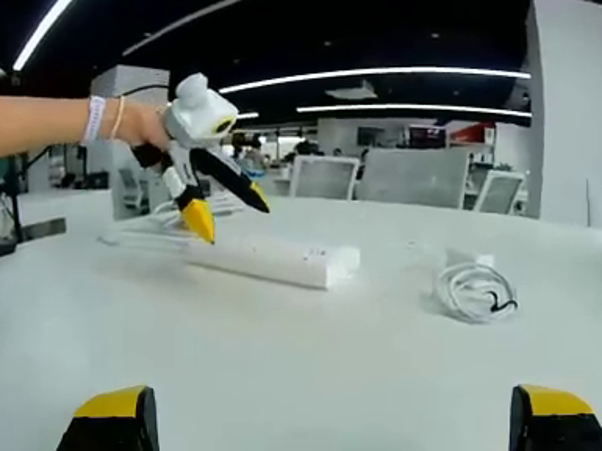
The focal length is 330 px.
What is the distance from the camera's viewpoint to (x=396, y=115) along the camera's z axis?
447.9cm

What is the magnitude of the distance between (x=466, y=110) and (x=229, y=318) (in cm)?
483.9

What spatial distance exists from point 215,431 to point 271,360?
0.072 metres

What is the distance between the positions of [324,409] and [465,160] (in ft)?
3.596

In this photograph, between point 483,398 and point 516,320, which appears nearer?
point 483,398

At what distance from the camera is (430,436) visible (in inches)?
5.01

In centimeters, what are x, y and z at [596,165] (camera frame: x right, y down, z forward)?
(219.1, -51.4, 171.1)

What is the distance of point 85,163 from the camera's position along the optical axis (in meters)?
4.358

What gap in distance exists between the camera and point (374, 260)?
0.431 m

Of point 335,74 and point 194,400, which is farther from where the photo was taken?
point 335,74

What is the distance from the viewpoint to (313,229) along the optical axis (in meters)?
0.636

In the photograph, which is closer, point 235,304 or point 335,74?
point 235,304

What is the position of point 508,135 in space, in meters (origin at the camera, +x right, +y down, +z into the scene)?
(2.878, -1.331, 3.863)

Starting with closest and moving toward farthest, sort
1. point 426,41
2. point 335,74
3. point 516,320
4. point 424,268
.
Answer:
point 516,320
point 424,268
point 426,41
point 335,74

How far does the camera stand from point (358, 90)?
446.7 cm

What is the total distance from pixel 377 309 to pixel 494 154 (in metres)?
4.674

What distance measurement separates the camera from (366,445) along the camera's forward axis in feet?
0.416

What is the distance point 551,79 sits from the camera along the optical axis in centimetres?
178.7

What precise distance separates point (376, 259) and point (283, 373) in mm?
278

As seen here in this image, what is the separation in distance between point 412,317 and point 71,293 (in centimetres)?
35.1

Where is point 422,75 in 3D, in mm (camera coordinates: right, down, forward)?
(1678, -2168, 4143)

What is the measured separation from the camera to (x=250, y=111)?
5005 millimetres

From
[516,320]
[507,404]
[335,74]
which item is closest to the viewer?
[507,404]
